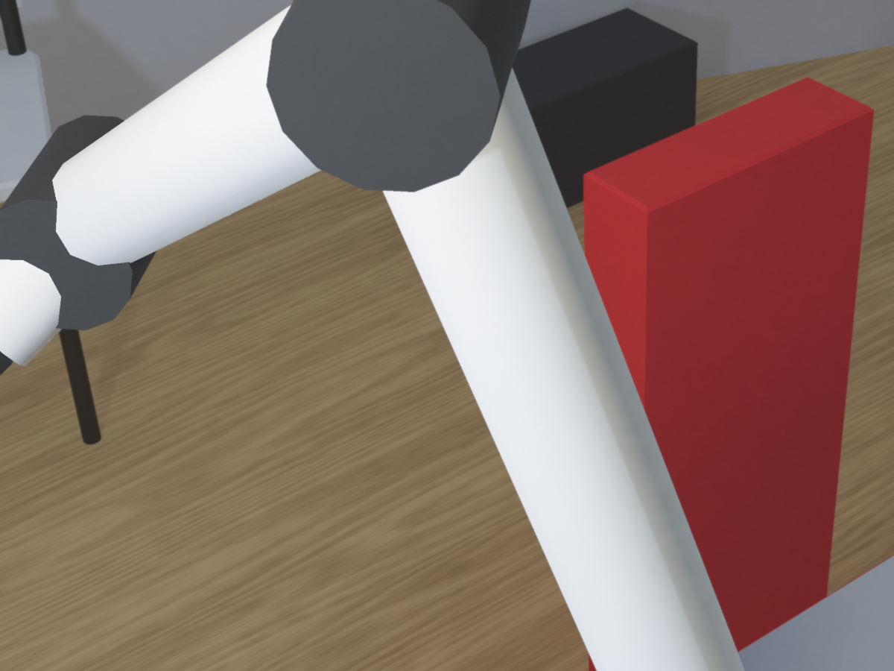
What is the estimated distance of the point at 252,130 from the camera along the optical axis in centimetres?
62.4

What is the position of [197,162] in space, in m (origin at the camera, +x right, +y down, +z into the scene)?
(-0.094, -0.065, 0.669)

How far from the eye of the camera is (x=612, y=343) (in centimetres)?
63.0

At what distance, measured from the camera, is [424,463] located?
256.2 centimetres

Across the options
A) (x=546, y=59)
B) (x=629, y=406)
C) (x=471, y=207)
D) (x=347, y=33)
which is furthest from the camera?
(x=546, y=59)

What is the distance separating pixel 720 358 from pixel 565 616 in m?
0.565

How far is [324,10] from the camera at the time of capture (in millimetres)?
529

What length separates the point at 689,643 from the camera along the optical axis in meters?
0.683

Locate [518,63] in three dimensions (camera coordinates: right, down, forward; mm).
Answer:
(125, -470, 3072)

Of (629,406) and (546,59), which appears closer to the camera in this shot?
(629,406)

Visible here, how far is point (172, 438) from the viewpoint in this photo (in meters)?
2.641

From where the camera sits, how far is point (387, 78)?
0.539 metres

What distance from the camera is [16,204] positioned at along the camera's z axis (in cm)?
80.3

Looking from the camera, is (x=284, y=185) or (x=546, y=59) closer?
(x=284, y=185)

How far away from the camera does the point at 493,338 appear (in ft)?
1.983

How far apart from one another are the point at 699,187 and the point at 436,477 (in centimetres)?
92.4

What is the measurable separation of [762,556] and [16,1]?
4.519 feet

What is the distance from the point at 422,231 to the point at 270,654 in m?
1.753

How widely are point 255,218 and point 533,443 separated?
8.356 feet

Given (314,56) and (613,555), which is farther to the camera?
(613,555)

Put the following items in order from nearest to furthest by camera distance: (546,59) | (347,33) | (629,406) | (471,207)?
1. (347,33)
2. (471,207)
3. (629,406)
4. (546,59)

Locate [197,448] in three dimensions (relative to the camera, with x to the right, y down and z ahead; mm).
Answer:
(-368, 167, 2618)

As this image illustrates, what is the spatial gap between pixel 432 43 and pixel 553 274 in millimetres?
104
